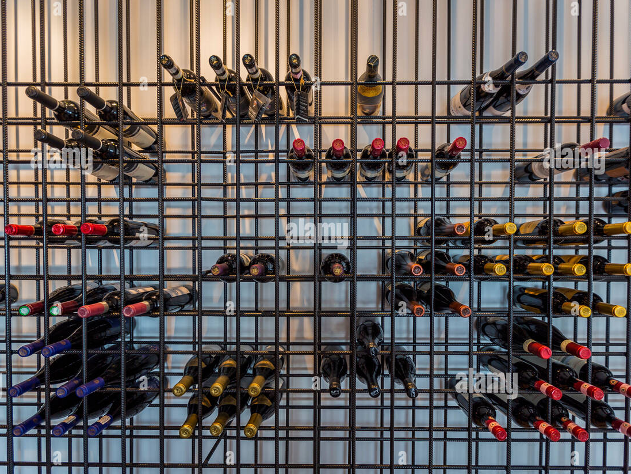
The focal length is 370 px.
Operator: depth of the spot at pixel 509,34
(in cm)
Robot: 88
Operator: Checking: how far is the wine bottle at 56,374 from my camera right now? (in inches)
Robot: 32
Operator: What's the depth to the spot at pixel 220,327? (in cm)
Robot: 93
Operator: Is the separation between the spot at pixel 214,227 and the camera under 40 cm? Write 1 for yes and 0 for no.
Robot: 0
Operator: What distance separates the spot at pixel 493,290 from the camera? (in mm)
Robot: 904
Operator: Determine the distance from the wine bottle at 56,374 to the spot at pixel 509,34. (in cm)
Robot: 130
